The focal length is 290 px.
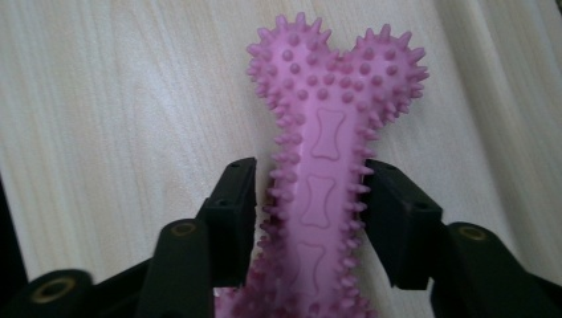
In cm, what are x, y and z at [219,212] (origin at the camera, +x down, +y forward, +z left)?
(1.3, 7.0, 1.5)

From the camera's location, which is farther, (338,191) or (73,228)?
(73,228)

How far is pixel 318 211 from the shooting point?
0.256 feet

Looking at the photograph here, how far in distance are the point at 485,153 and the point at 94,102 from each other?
165mm

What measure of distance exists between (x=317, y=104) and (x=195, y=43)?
0.233 ft

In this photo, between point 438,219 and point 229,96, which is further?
point 229,96

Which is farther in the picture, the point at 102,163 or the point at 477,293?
the point at 102,163

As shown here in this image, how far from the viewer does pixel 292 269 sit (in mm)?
77

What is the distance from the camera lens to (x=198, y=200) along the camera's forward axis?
0.394ft

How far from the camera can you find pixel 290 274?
77mm

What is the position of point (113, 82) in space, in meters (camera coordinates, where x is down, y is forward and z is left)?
(-0.033, 0.123, 0.072)

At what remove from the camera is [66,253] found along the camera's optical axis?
122 mm

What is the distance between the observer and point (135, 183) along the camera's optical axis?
12.2cm

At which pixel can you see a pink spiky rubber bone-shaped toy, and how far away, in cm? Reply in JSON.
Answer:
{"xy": [318, 199], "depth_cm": 7.8}

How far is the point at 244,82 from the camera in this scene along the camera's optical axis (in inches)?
4.75

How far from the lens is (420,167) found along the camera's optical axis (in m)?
0.117

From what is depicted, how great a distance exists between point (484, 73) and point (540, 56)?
2.3 cm

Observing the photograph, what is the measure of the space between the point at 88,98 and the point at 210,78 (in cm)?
5.4
